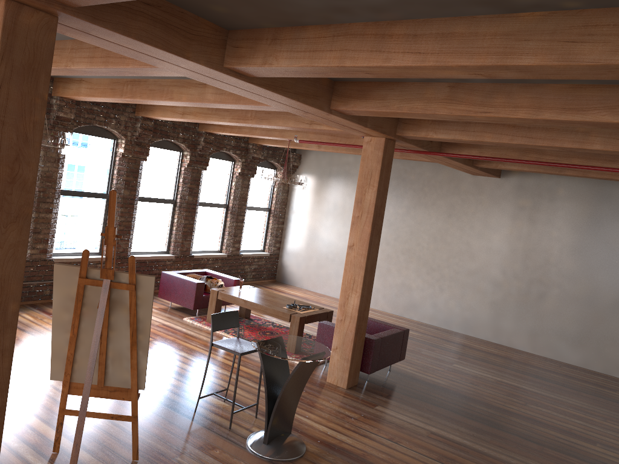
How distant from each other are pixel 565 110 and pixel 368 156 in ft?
9.23

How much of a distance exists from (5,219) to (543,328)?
9.14 metres

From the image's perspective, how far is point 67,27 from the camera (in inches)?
126

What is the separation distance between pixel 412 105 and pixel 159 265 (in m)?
6.82

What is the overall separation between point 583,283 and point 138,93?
7.86 metres

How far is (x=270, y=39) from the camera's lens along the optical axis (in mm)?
3650

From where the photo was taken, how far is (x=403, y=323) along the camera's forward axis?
10.5 meters

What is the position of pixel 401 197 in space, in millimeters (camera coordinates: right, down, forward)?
(1945, -211, 11301)

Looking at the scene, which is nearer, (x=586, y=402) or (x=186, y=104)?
(x=186, y=104)

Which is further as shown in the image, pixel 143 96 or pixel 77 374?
pixel 143 96

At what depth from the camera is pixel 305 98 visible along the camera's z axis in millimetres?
4766

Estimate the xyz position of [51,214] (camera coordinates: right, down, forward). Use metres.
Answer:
(-3.92, 0.11, 8.14)

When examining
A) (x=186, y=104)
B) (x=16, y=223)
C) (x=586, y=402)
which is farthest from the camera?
(x=586, y=402)

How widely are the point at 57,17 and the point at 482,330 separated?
9272 mm

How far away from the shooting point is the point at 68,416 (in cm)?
480

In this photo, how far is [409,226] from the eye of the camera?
11166mm

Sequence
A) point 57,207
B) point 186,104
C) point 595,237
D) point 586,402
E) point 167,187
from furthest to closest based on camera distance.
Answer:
1. point 167,187
2. point 595,237
3. point 57,207
4. point 586,402
5. point 186,104

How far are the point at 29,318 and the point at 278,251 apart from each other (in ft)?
21.1

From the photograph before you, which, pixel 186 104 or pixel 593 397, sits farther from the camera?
pixel 593 397

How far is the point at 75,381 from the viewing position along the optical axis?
4.02 metres

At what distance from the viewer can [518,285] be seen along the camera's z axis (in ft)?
32.4

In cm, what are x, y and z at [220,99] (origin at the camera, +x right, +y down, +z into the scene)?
(-98, -119, 591)

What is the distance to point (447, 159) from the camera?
804 cm
